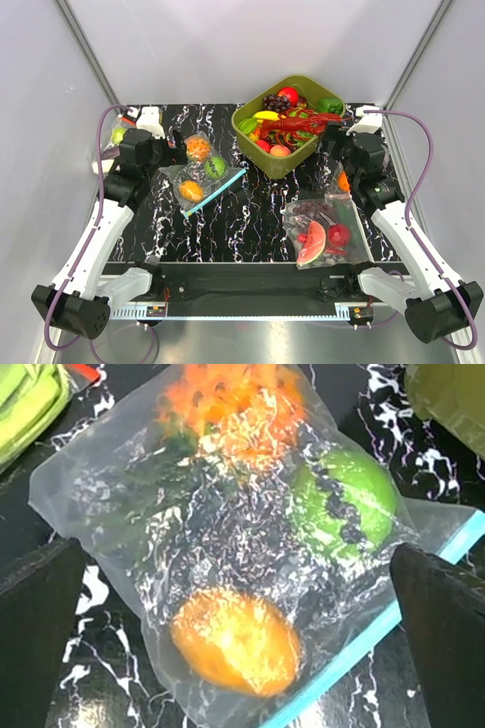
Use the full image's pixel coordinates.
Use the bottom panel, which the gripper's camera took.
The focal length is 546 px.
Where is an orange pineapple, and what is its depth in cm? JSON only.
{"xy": [231, 403], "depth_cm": 36.0}
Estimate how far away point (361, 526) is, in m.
0.37
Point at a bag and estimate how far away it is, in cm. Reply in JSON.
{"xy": [201, 522], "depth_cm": 36.6}
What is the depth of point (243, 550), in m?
0.36
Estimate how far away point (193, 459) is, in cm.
36.4
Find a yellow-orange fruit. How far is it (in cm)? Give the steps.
Position in the image: (236, 640)
Edges: (170, 622), (300, 658)
Size in pixels = sqrt((300 - 170)**2 + (658 - 622)**2) = 135 px
Actual size ~ 9.1 cm
Depth = focal length * actual size / size in pixels = 546 * 9.1 / 135 = 36.8 cm
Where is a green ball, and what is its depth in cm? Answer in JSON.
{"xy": [343, 505], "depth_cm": 36.5}
